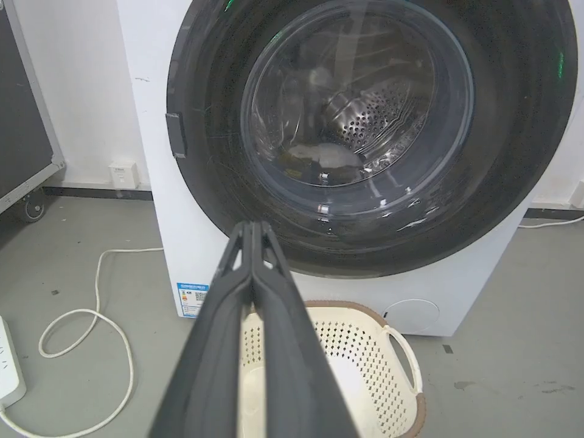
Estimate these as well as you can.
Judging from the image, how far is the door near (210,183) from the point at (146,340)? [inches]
~17.3 inches.
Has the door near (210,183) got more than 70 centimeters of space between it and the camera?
No.
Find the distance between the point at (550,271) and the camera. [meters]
~0.942 meters.
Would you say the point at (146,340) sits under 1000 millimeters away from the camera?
Yes.
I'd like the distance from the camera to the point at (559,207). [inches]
~45.0 inches.
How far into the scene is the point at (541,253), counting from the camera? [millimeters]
~1005 millimeters.
